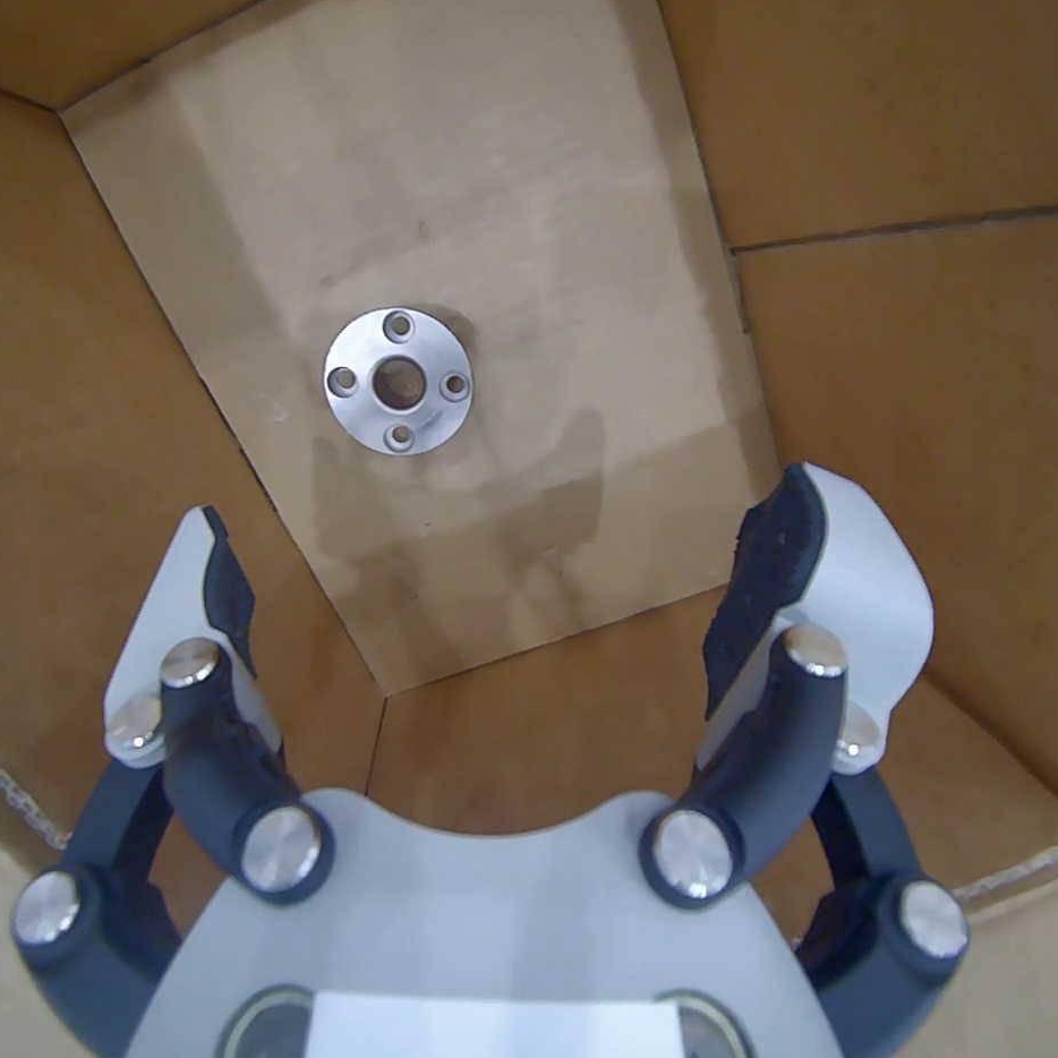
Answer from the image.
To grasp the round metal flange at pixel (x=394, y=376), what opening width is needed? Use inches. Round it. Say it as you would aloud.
two inches
